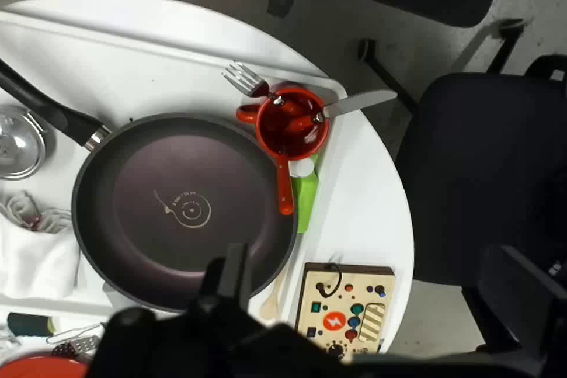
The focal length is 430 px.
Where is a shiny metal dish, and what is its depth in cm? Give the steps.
Position in the image: (1, 129)
Edges: (2, 107), (2, 179)
Apparent size = 179 − 107 = 72 px
Real size ≈ 9.5 cm
Depth = focal length × real size ÷ apparent size = 430 × 9.5 ÷ 72 = 56.7 cm
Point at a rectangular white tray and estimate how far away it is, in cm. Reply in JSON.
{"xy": [121, 77], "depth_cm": 56.2}
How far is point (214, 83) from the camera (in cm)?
57.4
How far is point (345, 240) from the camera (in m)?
0.68
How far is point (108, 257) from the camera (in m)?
0.64
